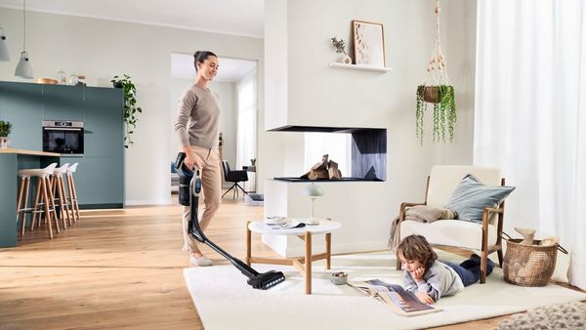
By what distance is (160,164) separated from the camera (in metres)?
7.20

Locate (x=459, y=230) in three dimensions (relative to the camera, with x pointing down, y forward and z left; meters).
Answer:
(0.43, 2.63, -1.09)

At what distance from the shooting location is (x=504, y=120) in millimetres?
3398

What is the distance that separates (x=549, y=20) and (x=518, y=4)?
371 mm

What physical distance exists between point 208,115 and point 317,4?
1.40 m

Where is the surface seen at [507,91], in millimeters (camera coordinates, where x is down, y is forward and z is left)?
(-621, 3377, -1806)

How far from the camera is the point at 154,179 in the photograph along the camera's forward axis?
717 centimetres

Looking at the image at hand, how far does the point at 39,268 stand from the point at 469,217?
3161 mm

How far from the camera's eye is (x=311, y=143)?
4.65m

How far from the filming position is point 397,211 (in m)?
3.79

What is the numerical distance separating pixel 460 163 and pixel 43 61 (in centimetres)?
646

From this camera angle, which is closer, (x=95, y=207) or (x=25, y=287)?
(x=25, y=287)

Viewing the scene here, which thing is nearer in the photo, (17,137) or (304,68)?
(304,68)

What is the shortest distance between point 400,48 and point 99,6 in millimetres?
4978

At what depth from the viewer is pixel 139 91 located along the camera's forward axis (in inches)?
276

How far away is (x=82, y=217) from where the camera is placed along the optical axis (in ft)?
17.9

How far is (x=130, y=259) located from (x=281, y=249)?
125 centimetres

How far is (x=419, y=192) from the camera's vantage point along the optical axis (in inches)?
154

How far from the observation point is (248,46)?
7.75 m

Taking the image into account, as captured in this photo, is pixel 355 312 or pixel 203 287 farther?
pixel 203 287

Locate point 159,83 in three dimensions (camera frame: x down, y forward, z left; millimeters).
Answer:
(-1456, 7156, 2380)

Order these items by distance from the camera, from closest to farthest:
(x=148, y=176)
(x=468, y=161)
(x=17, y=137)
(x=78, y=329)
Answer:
1. (x=78, y=329)
2. (x=468, y=161)
3. (x=17, y=137)
4. (x=148, y=176)

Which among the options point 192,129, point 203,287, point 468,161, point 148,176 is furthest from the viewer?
point 148,176
